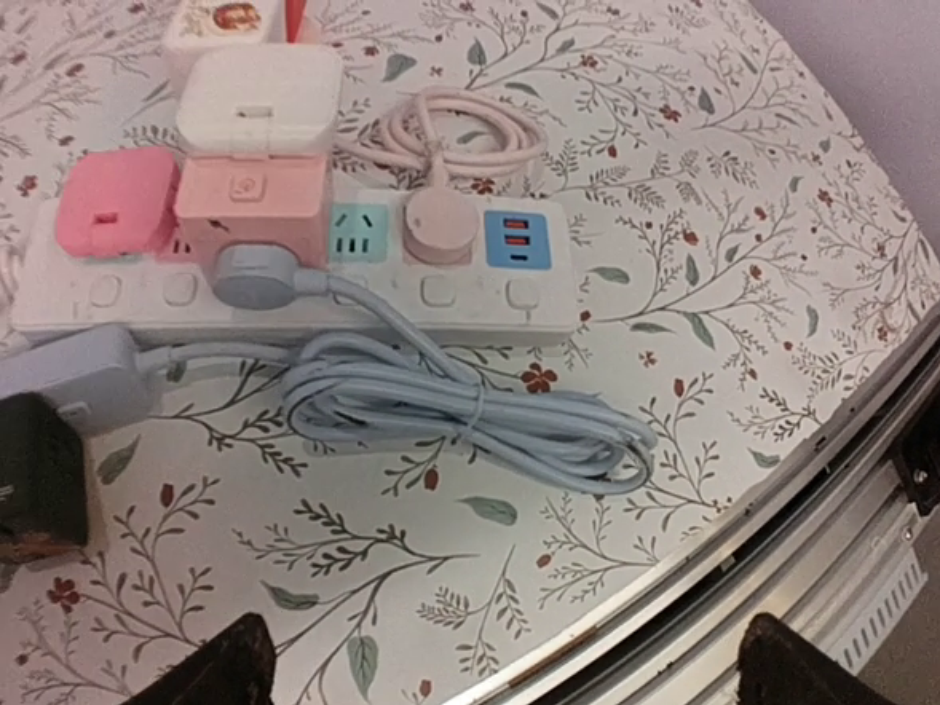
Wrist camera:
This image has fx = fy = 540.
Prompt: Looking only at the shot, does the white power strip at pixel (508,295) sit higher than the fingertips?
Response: yes

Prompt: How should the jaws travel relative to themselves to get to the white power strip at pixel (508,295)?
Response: 0.0 cm right, 1.2 cm up, 19.3 cm forward

